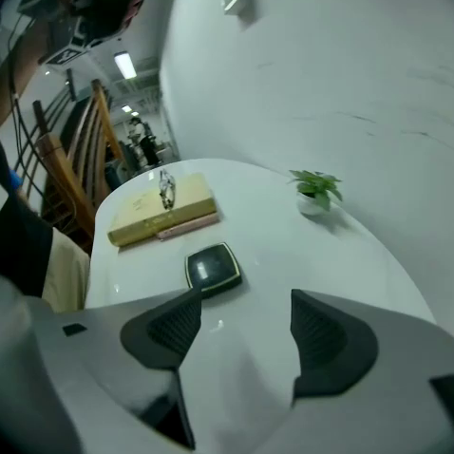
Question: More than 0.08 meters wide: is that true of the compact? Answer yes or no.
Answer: no

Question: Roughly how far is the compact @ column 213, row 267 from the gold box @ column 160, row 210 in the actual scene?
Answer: around 0.16 meters

